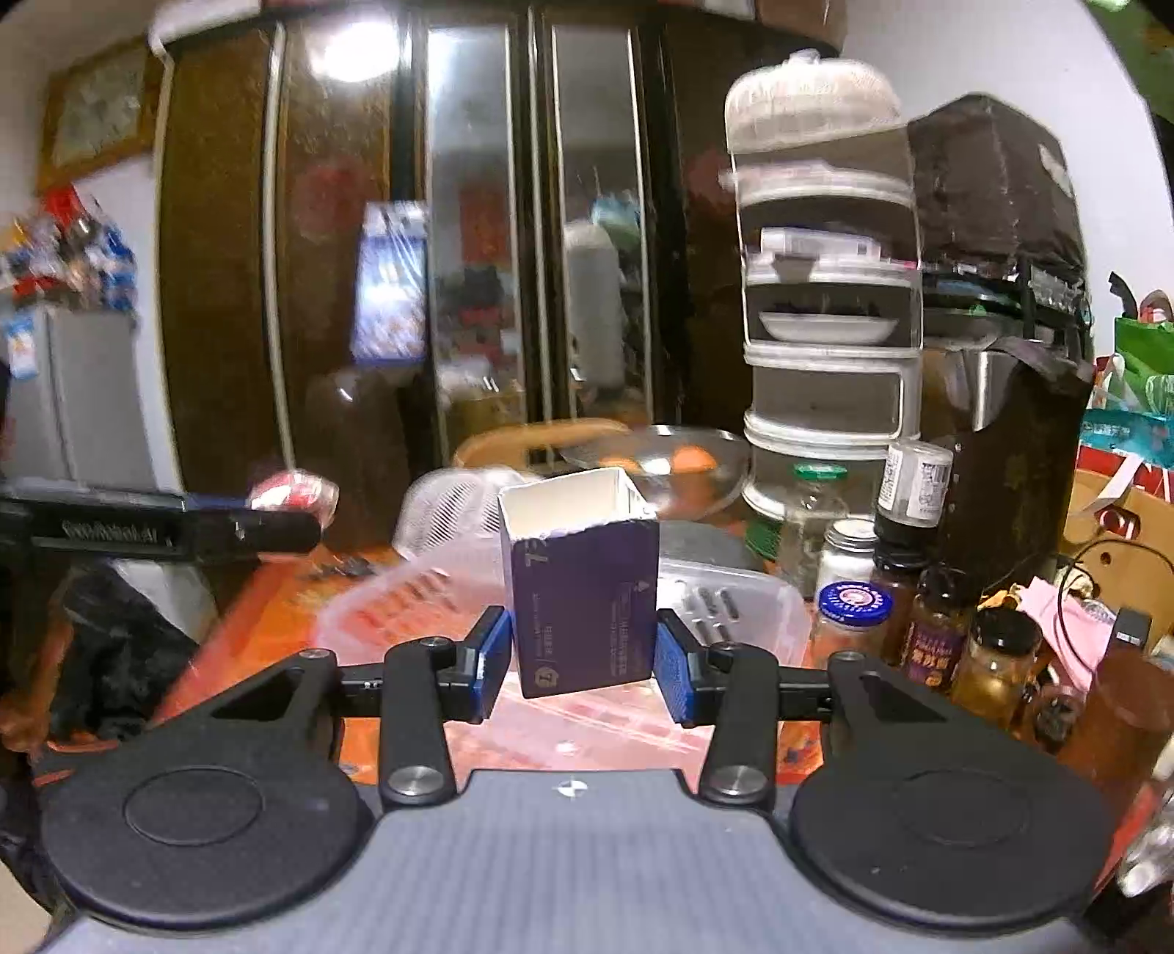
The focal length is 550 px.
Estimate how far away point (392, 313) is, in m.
1.091
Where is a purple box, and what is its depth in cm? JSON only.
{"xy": [580, 538], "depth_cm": 11.7}
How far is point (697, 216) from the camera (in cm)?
125.3
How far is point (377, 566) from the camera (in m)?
0.711
